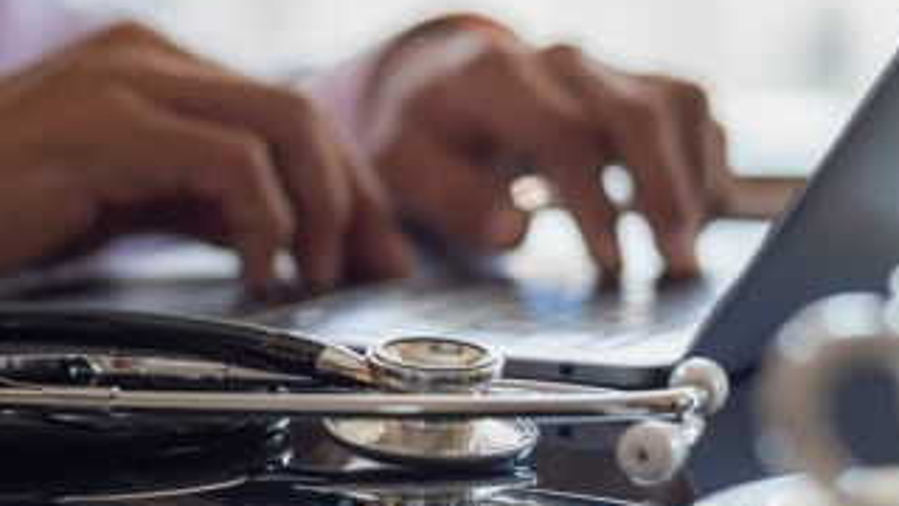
Input: Can you tell how far the stethoscope chest piece is from the camera? Tell me briefly.
Output: I'd say 0.662 m.
Input: How long would a straight line from the surface at x=282, y=476 to the stethoscope chest piece located at x=436, y=434 be? Tell me briefly.
Output: They're about 0.035 m apart.
Input: Is it the surface at x=37, y=501 or the surface at x=144, y=99 that's farther from the camera? Tell me briefly.
Output: I'd go with the surface at x=144, y=99.
Input: distance camera the surface at x=282, y=476
Tell me briefly.
Output: Around 0.667 m.
Input: Distance of the surface at x=389, y=248 from the lens? Tell me briefly.
Output: Roughly 0.983 m from the viewpoint.
